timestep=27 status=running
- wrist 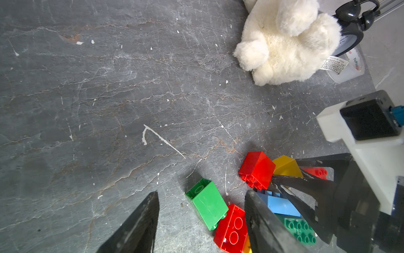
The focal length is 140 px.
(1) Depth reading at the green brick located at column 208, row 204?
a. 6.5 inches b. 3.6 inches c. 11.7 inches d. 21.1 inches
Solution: a
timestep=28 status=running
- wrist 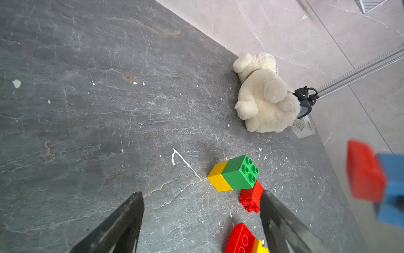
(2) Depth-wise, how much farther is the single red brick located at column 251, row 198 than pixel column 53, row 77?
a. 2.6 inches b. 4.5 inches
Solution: a
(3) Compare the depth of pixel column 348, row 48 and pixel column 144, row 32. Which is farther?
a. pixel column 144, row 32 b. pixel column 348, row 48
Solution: b
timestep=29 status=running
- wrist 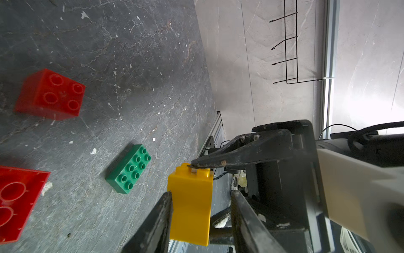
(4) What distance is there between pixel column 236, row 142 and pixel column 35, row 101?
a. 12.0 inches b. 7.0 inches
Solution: b
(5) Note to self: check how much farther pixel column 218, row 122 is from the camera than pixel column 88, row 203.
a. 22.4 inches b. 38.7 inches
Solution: a
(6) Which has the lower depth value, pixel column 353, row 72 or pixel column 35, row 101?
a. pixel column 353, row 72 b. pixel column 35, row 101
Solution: b
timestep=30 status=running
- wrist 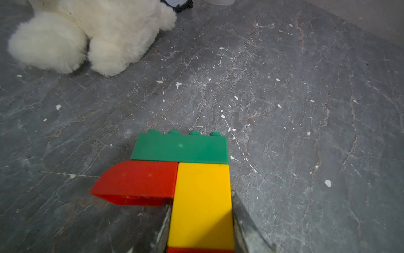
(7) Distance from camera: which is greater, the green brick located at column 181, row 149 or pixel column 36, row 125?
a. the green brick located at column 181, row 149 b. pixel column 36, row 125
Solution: b
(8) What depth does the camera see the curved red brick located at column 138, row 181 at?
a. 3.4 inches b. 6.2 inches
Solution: a
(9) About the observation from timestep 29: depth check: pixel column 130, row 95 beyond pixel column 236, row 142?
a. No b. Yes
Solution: b
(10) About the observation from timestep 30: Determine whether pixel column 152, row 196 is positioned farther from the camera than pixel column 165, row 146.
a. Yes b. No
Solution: b
